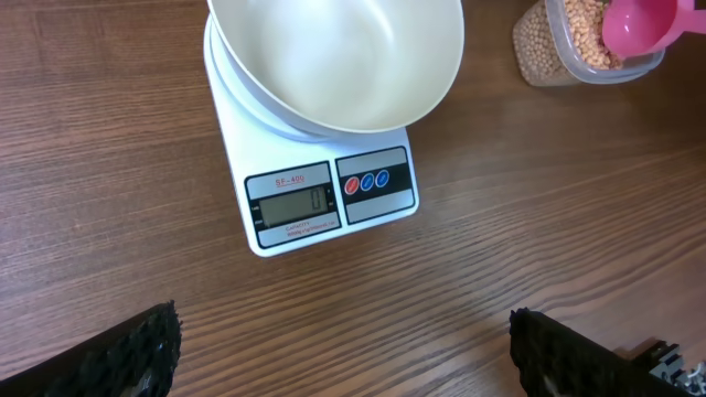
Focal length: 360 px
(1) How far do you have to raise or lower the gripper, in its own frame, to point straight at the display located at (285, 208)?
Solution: The up/down offset of the display located at (285, 208) from the tool axis, in the tool frame, is 55 millimeters down.
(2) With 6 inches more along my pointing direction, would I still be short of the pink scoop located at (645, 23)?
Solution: Yes
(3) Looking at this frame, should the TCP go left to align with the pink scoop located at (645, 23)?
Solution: No
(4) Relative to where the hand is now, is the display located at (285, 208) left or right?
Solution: Left!
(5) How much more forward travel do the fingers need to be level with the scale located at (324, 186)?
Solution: It's 190 millimeters.
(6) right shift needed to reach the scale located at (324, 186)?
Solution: No
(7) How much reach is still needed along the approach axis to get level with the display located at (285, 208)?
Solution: 171 millimeters from the fingertips.
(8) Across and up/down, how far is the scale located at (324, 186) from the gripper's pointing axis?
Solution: The sideways and vertical offset from the gripper's axis to the scale located at (324, 186) is 23 millimeters left and 45 millimeters down.
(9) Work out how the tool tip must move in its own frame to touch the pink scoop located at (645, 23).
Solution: You'd move 265 millimeters right, 74 millimeters up and 290 millimeters forward.
